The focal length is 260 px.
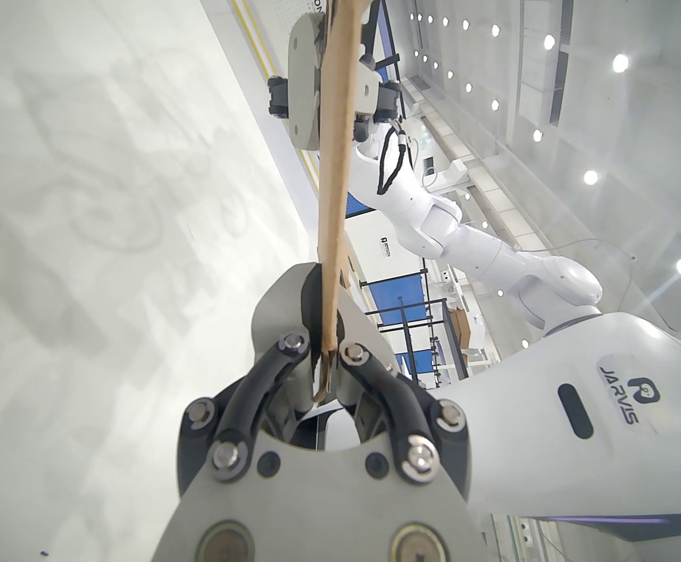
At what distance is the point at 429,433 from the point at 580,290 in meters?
0.56

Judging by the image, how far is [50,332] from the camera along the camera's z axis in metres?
0.14

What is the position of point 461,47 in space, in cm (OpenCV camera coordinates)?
(264.0, -463.2, 461.9)

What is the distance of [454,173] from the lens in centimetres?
536.6

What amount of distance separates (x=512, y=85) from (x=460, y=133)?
1565mm

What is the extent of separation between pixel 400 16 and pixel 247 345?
7825mm

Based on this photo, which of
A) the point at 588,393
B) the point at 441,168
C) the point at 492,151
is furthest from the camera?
the point at 441,168

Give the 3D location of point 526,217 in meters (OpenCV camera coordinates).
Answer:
(3.705, -1.240, 4.528)

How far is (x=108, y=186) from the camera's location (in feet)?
0.65

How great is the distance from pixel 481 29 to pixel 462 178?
2534mm

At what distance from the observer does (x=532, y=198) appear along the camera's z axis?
429.0 centimetres

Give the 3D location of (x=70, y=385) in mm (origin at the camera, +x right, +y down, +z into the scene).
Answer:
(-161, 63, 149)

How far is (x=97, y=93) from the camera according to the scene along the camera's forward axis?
19.5 cm

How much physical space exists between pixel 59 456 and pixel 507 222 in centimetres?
589.4

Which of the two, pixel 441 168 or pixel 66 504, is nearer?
pixel 66 504

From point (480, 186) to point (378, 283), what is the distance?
10.739 ft

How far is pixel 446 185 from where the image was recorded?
18.009ft

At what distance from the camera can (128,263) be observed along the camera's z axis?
0.670 ft

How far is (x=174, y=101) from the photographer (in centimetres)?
28.7

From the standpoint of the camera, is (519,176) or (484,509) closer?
(484,509)

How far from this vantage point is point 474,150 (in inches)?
209.67

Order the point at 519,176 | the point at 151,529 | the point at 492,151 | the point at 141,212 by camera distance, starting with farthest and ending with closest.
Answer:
1. the point at 492,151
2. the point at 519,176
3. the point at 141,212
4. the point at 151,529

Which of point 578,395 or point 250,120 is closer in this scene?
point 578,395
